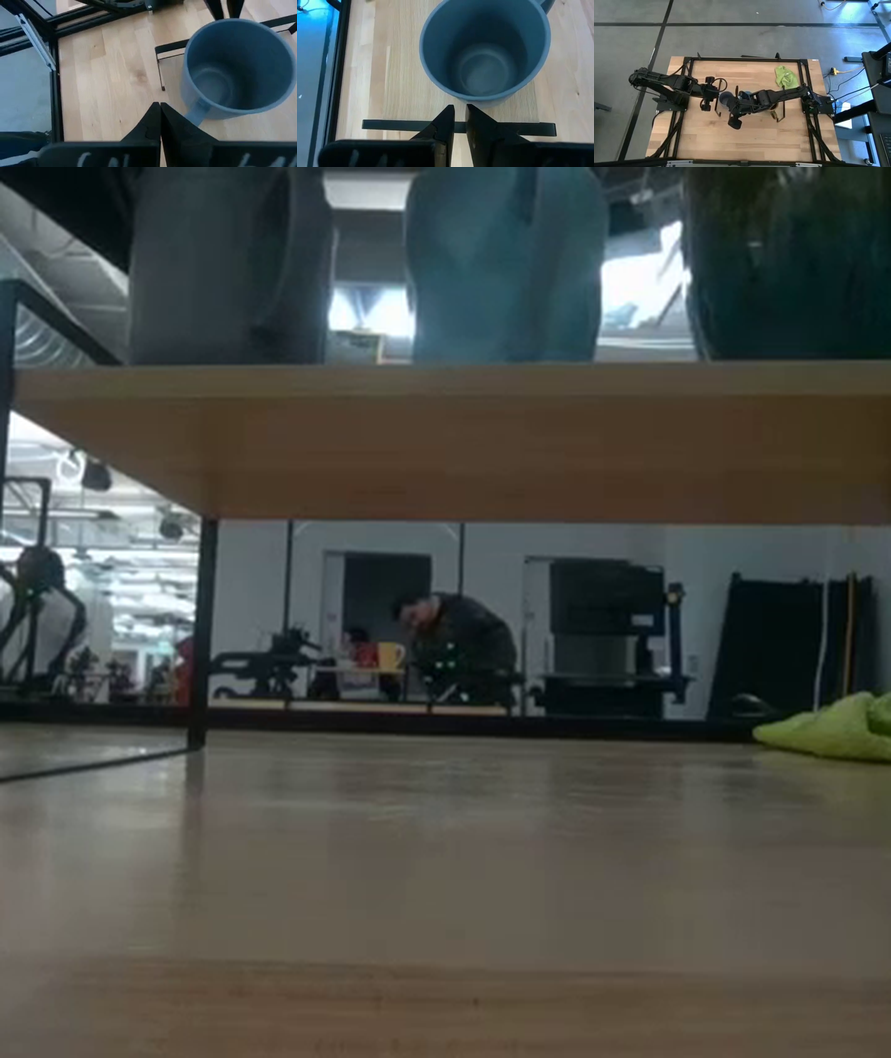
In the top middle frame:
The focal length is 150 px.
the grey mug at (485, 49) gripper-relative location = 3.6 cm right, 3.5 cm up and 8.8 cm forward
